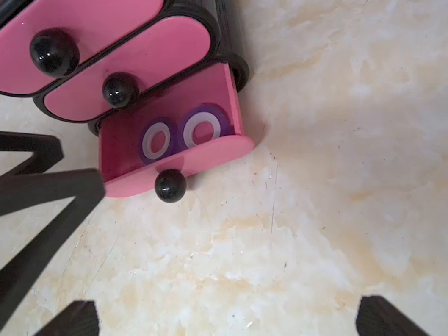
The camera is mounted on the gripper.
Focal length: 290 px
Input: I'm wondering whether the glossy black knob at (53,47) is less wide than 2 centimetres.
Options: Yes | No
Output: No
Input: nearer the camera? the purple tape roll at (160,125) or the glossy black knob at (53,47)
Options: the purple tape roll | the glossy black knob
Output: the glossy black knob
